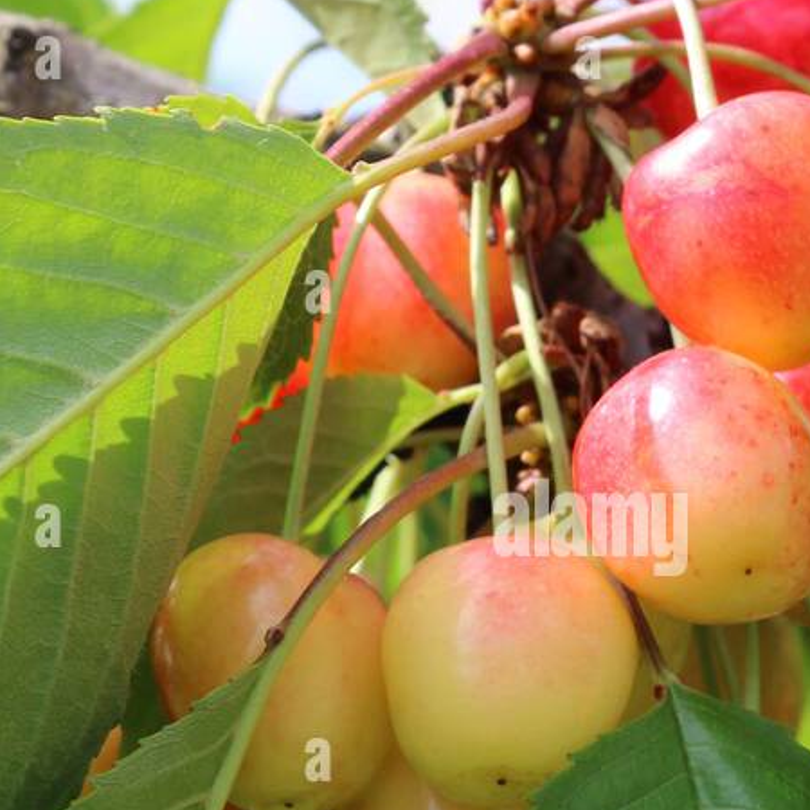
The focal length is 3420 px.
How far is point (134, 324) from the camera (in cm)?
24.4
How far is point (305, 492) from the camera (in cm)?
27.1
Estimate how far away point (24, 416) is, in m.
0.241
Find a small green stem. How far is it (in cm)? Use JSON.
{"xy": [319, 371], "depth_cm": 26.0}
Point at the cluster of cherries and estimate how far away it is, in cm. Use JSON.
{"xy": [558, 629], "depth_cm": 24.0}
